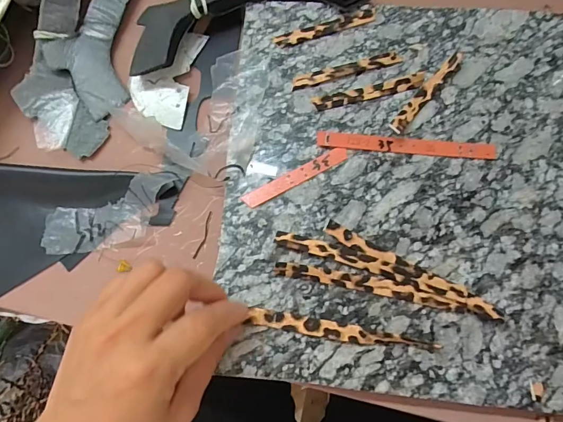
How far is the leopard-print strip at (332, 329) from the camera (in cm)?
25.7
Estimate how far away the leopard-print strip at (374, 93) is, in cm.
30.2
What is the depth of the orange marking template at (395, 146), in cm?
29.1
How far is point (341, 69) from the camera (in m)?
0.307
